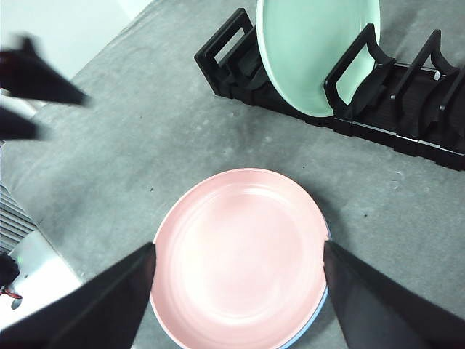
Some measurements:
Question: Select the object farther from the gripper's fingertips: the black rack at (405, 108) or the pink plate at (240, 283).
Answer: the black rack

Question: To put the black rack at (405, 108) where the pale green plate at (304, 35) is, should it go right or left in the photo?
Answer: left

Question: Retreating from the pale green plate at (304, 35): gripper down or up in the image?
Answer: down

